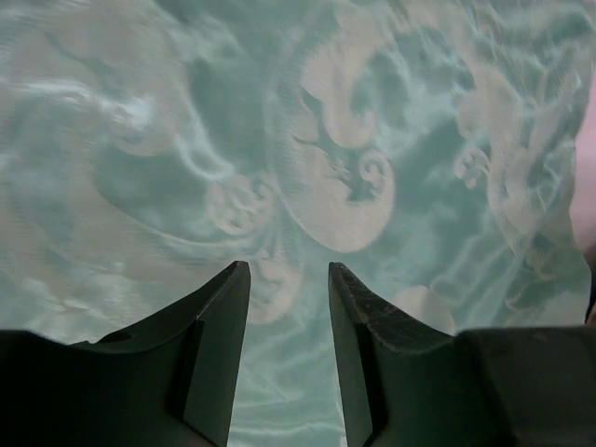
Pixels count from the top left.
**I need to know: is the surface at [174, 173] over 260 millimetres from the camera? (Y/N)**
N.

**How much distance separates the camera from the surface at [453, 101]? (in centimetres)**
23.8 centimetres.

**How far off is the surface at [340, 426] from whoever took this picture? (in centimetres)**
27.3 centimetres.

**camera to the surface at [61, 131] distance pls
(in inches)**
7.5 inches.

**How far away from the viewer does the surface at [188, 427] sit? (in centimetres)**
7.5 centimetres.

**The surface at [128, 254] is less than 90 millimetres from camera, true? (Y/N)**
N.

